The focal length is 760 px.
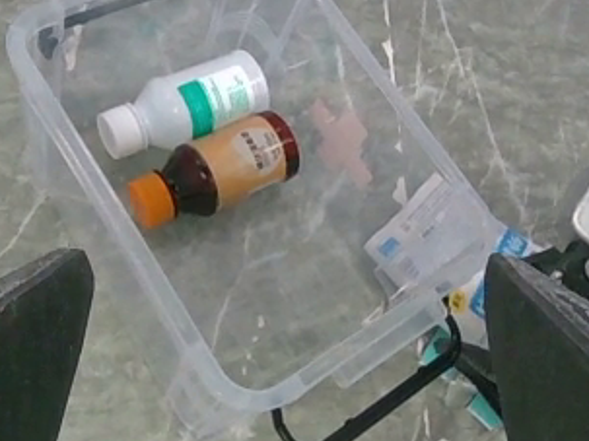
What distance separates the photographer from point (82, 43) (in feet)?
1.322

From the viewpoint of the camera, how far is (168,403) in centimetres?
41.7

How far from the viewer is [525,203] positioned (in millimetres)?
540

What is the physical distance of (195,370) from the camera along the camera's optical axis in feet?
1.016

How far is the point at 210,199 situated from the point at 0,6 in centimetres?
19.7

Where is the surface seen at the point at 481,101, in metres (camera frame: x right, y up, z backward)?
(0.141, 0.090, -0.567)

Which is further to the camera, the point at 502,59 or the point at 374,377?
the point at 502,59

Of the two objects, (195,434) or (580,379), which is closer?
(580,379)

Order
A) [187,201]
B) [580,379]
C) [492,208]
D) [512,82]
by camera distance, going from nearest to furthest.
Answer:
[580,379]
[187,201]
[492,208]
[512,82]

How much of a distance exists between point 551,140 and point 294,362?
272 mm

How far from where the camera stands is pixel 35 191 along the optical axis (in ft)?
1.453

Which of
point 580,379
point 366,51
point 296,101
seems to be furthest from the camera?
point 296,101

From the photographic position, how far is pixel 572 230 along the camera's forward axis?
30.7 centimetres

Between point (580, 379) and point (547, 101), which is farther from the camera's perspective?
point (547, 101)

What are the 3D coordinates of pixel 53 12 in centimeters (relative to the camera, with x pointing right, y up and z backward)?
(-11.3, 9.8, -35.5)

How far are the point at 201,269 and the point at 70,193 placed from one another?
8.6cm

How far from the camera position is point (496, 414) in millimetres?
467

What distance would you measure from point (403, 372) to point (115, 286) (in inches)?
6.97

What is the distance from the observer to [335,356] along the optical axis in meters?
0.325

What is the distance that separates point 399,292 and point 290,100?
13.7 centimetres

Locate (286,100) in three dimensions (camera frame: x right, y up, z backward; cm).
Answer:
(-0.5, 7.5, -46.8)

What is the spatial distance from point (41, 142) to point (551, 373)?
12.94 inches

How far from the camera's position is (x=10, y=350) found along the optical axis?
4.63 inches
